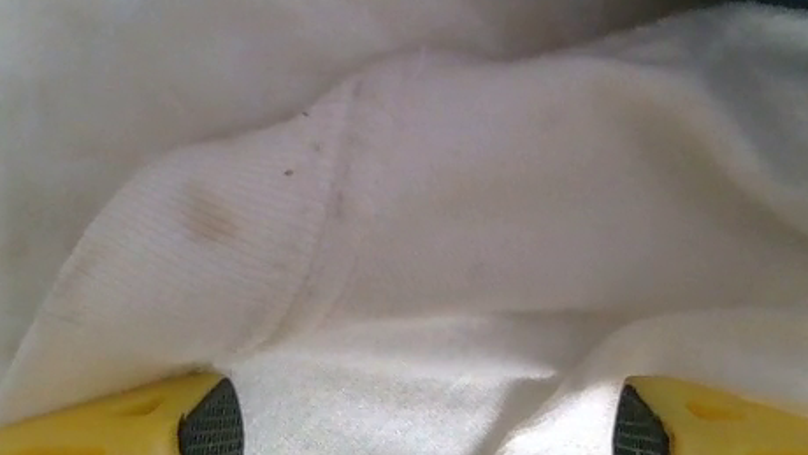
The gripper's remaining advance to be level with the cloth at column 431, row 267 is 0.009 meters.
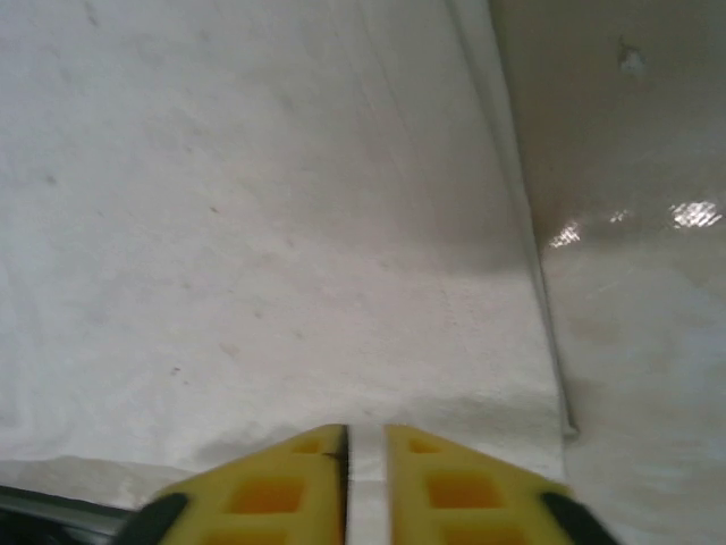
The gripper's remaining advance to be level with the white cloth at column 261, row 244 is 0.053 meters.
